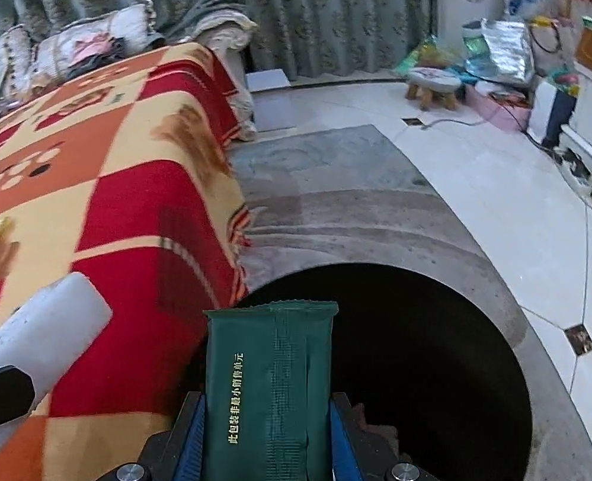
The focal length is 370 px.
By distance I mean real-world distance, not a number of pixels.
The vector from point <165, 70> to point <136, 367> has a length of 671 millimeters.
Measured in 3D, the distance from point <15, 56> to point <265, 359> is 2138 millimeters.
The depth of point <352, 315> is 246 millimeters.
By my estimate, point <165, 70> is 668 millimeters from the camera.
